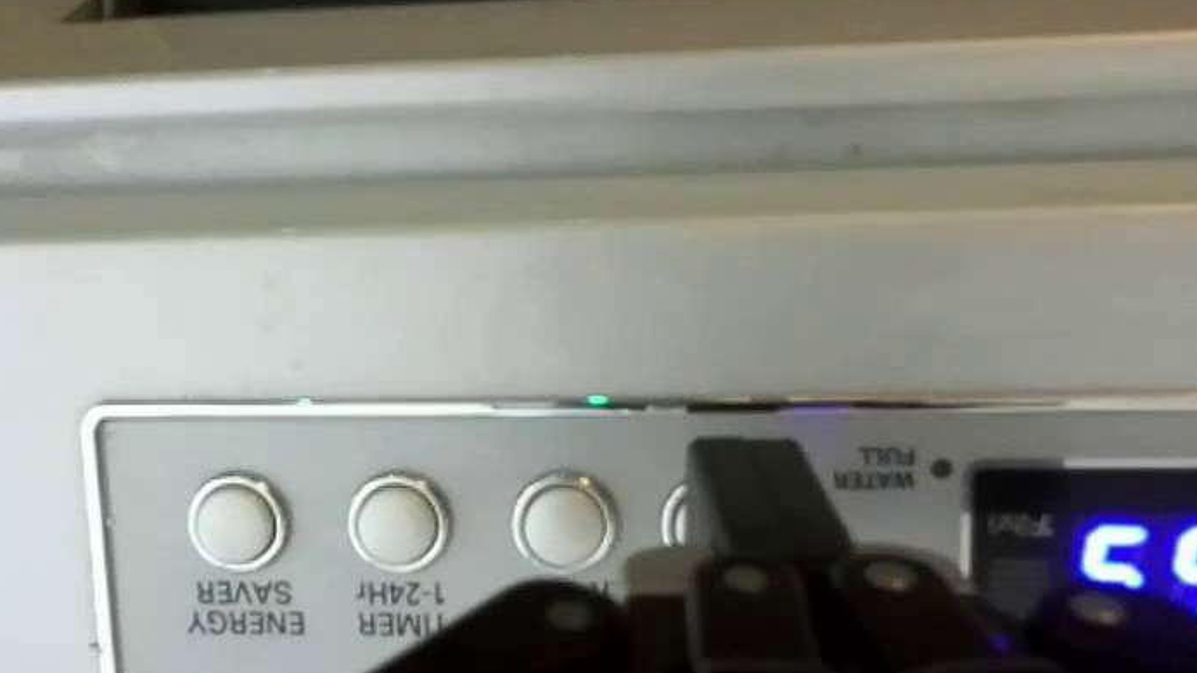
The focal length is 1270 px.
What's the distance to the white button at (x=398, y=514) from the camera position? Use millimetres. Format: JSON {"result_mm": 195}
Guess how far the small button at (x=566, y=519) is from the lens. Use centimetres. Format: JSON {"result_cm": 19}
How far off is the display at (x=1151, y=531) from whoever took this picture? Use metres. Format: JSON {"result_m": 0.18}
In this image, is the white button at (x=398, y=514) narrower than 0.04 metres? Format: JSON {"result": true}
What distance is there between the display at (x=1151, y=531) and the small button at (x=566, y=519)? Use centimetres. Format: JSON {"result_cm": 8}
